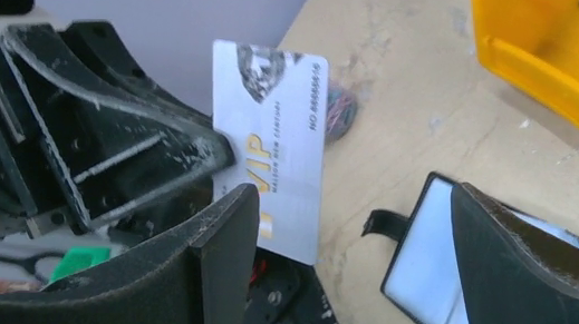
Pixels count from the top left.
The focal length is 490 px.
1. how far is the white credit card seen at <269, 81> away from the gripper tips
6.1 cm
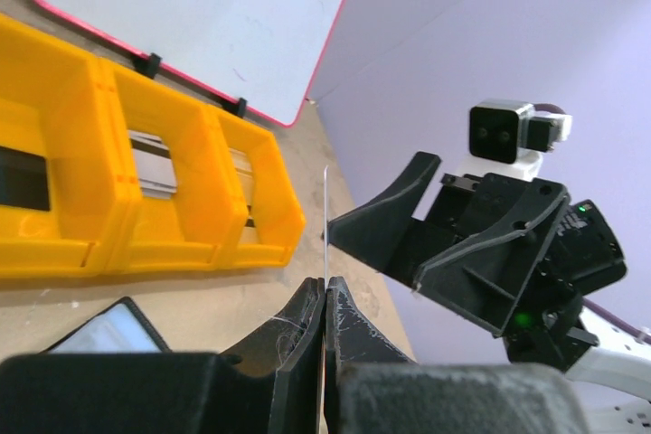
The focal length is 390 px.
2. how far is the black rectangle seen at <1, 172> away from the gripper tips
30.0 cm
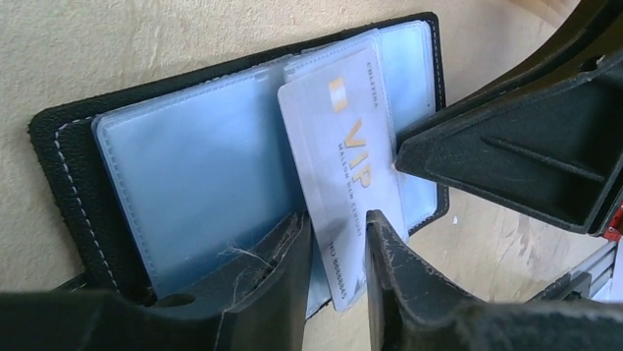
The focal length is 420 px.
3. how far is the white credit card away from the gripper tips
4.0 cm
